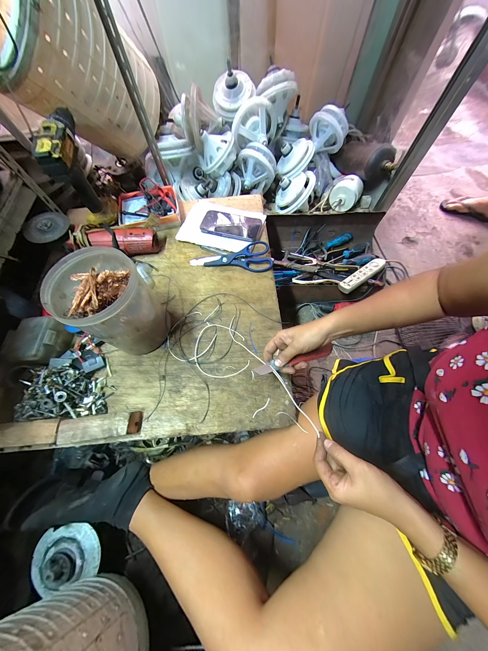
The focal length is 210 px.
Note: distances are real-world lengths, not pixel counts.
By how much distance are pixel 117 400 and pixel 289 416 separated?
0.341 m

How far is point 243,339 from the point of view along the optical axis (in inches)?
17.55

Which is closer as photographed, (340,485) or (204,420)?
(340,485)

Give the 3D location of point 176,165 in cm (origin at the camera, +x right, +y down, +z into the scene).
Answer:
(-24.2, -57.4, 73.8)

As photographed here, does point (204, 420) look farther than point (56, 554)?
No

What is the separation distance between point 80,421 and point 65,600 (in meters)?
0.288

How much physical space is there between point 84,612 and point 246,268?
0.687m

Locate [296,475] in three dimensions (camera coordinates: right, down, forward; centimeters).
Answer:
(9.4, 26.8, 36.9)

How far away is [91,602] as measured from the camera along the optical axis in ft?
1.153

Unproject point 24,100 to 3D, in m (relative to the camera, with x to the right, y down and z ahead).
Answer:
(-0.492, -0.505, 0.461)

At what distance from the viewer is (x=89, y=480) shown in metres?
0.511

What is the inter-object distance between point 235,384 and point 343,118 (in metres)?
0.956

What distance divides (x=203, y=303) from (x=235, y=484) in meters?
0.370

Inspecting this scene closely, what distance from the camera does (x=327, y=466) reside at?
11.84 inches

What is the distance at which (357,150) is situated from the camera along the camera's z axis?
0.725 m

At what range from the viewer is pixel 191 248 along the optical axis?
21.97 inches

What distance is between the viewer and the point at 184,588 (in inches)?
13.43

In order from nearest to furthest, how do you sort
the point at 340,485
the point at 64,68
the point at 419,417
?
the point at 340,485 < the point at 419,417 < the point at 64,68

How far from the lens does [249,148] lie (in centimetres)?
68.7

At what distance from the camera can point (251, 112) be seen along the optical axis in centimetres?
67.7

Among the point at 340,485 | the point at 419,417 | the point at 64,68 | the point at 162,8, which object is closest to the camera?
the point at 340,485

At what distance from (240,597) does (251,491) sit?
13.1 cm

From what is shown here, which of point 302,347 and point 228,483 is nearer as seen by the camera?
point 302,347
